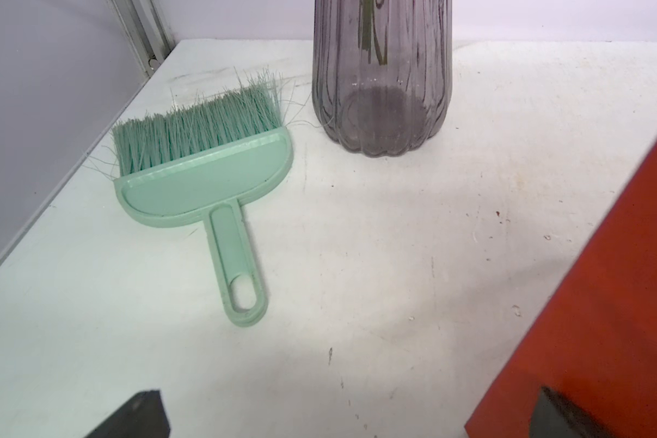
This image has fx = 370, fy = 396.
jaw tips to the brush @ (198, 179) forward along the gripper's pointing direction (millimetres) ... 172
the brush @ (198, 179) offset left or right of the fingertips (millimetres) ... left by 113
